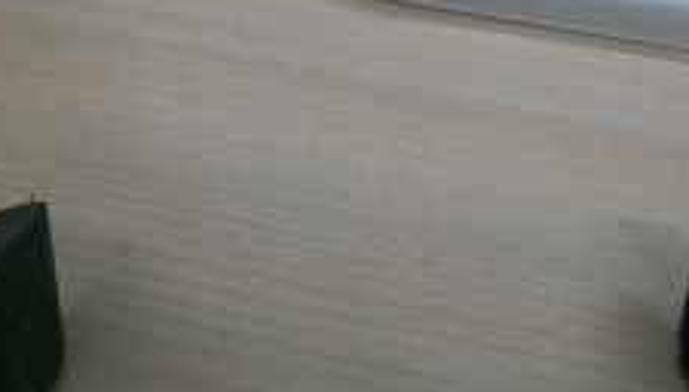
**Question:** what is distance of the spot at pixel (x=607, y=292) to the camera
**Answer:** Looking through the camera, the spot at pixel (x=607, y=292) is about 4 in away.

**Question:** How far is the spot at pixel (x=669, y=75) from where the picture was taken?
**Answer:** The distance from the camera to the spot at pixel (x=669, y=75) is 5 in.

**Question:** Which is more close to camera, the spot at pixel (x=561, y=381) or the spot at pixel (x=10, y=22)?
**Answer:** Measured from the camera, the closer of the spot at pixel (x=561, y=381) and the spot at pixel (x=10, y=22) is the spot at pixel (x=561, y=381).

